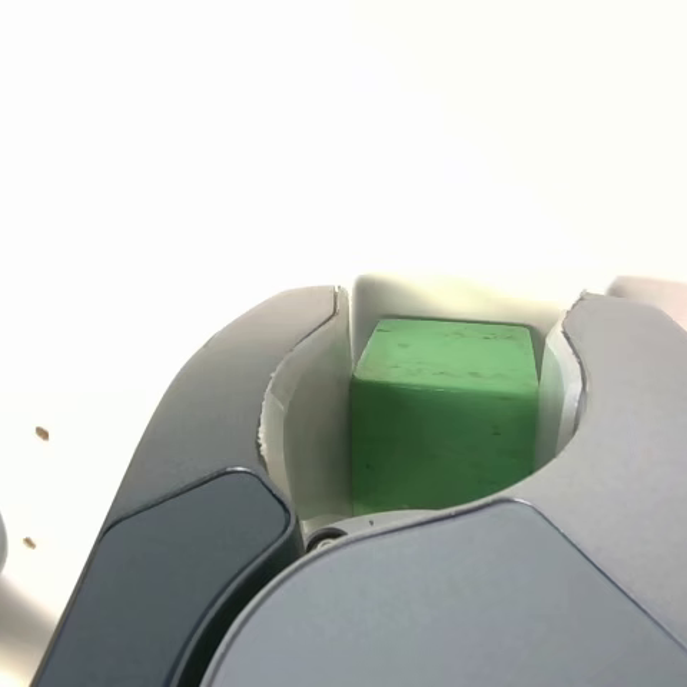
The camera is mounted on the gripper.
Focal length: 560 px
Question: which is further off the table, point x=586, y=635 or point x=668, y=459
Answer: point x=586, y=635

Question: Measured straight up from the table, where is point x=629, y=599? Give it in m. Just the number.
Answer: 0.107

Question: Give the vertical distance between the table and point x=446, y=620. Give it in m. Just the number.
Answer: 0.112

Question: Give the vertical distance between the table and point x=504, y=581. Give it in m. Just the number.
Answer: 0.108

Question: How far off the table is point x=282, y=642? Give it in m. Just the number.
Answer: 0.117

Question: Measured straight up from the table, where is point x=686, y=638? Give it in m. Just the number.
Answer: 0.110

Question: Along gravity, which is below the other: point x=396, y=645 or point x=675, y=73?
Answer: point x=675, y=73

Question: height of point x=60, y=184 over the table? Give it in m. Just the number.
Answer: 0.000

